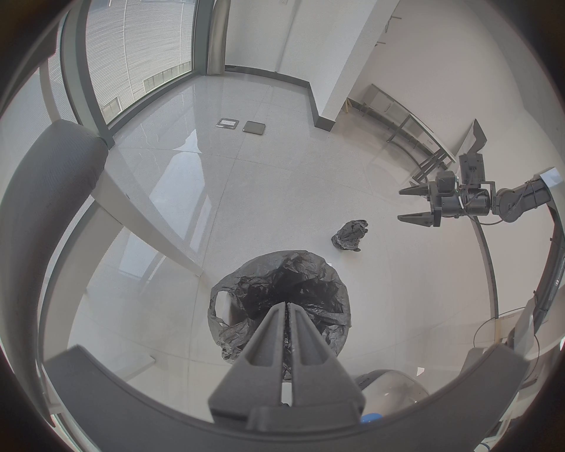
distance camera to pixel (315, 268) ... 27.8 centimeters
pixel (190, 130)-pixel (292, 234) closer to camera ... pixel (292, 234)
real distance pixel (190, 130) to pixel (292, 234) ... 81.2 centimeters
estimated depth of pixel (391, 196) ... 89.7 centimeters
